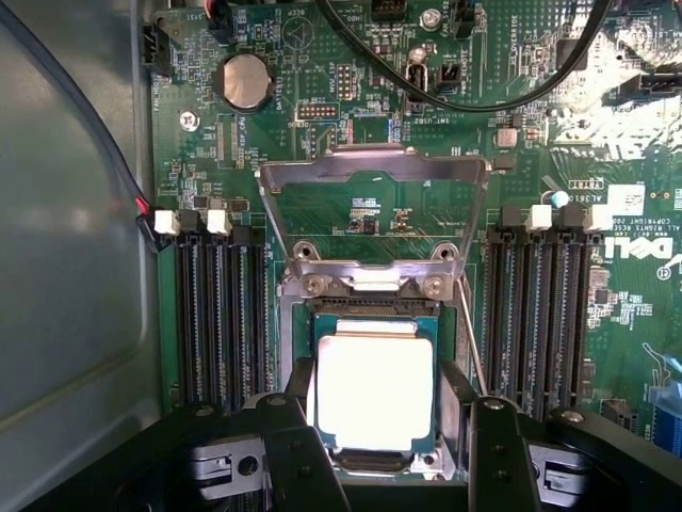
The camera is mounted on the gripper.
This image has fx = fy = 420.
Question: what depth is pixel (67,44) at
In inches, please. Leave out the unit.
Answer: 5.0

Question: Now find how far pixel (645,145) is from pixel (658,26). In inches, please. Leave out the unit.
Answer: 1.7

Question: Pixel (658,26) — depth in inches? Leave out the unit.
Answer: 6.0

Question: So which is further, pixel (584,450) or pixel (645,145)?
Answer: pixel (645,145)

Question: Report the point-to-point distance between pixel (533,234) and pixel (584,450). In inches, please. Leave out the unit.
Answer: 3.1

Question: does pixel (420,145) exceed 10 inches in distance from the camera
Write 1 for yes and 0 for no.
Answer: 0

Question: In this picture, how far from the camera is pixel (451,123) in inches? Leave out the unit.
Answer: 6.4

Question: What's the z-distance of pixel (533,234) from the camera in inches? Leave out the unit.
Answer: 5.9

